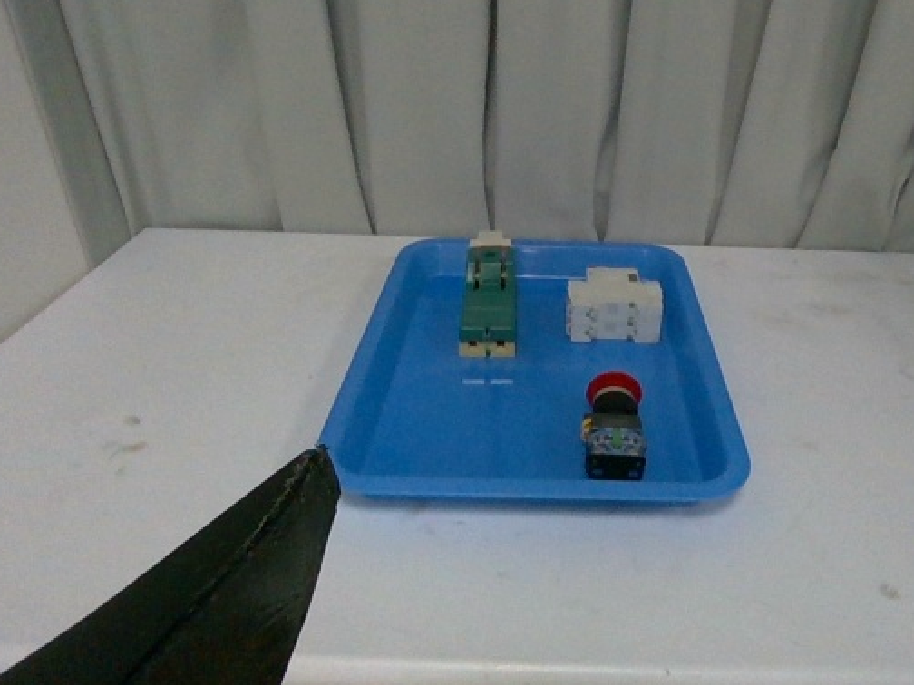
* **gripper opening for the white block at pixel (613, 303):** 7.5 centimetres.
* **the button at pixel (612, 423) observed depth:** 45.5 centimetres.
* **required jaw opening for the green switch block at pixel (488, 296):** 4.1 centimetres.
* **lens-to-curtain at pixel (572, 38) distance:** 62.3 centimetres.
